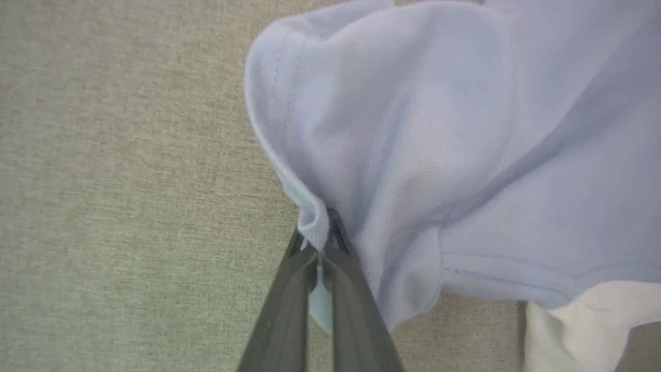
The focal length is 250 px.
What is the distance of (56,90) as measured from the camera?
0.319 feet

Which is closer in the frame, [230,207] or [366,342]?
[366,342]

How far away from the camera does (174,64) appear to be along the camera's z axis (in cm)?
10.5

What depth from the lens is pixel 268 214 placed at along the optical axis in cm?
10.9

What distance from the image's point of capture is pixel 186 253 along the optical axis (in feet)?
0.34

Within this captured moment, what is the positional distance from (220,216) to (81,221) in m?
0.05

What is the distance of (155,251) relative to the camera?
0.10m

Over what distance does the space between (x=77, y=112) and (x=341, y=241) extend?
0.12m

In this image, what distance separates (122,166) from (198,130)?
3.2cm

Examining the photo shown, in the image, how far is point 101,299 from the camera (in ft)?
0.32

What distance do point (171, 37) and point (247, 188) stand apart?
2.87 inches

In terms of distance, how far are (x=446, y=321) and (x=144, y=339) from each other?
134mm

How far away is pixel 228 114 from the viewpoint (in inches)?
4.21

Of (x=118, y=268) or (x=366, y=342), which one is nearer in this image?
(x=366, y=342)

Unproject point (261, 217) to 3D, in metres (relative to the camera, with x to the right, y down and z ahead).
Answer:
(-0.029, 0.016, 0.108)

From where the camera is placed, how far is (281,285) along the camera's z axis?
0.07m

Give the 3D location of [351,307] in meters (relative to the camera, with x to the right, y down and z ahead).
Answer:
(0.006, 0.031, 0.062)

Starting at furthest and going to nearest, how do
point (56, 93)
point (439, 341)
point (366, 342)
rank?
point (439, 341) > point (56, 93) > point (366, 342)

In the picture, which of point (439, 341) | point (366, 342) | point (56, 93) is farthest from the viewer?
point (439, 341)

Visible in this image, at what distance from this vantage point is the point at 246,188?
4.23 inches

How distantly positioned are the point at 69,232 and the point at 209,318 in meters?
0.06

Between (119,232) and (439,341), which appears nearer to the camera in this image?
(119,232)

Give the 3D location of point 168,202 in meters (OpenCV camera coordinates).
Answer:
(-0.064, 0.009, 0.101)
